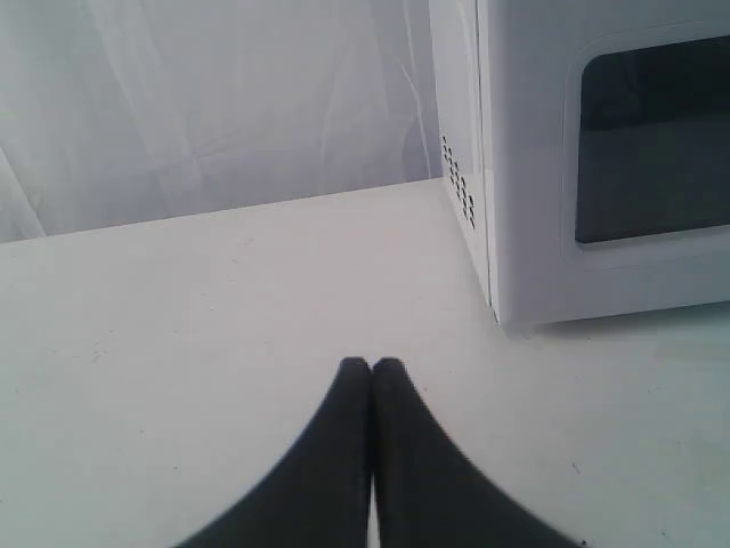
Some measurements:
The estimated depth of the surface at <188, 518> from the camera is 337 millimetres.
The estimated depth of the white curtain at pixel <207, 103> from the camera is 606 millimetres.
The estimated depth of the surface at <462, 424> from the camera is 350 millimetres.
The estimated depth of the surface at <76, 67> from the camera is 581 millimetres.
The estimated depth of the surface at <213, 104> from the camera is 606 millimetres.
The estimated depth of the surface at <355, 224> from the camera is 547 millimetres.
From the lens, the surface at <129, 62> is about 577 millimetres away.
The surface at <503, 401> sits 359 millimetres from the camera.
